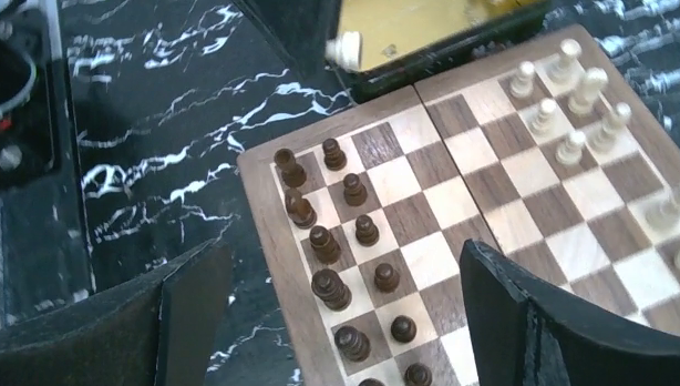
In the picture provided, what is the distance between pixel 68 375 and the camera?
7.0 centimetres

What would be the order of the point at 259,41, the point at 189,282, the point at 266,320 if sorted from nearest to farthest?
the point at 189,282, the point at 266,320, the point at 259,41

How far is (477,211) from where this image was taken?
0.313 meters

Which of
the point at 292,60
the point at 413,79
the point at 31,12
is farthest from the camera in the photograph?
the point at 31,12

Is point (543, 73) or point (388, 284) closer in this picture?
point (388, 284)

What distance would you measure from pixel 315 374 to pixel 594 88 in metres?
0.255

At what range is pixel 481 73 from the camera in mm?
356

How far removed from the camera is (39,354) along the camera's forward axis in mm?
65

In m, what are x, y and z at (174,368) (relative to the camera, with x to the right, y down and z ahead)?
(-0.037, 0.039, 0.108)

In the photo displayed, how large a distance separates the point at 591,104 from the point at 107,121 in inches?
15.27

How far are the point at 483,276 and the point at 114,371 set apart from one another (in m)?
0.084

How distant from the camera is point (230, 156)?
390mm

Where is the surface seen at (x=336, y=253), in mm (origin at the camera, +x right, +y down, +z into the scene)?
(-2, 39, 310)

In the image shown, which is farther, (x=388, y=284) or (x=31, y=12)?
(x=31, y=12)

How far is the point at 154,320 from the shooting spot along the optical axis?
9.8 centimetres

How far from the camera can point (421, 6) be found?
1.375 ft

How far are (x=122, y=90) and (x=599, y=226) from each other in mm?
401

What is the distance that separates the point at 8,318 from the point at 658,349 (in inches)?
16.54

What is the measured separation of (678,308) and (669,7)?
26.5 cm

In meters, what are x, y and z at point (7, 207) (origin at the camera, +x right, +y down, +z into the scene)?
(-0.270, 0.012, 0.403)

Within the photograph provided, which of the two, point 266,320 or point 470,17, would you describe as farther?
point 470,17

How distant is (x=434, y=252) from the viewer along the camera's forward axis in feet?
1.005

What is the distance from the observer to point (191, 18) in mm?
460
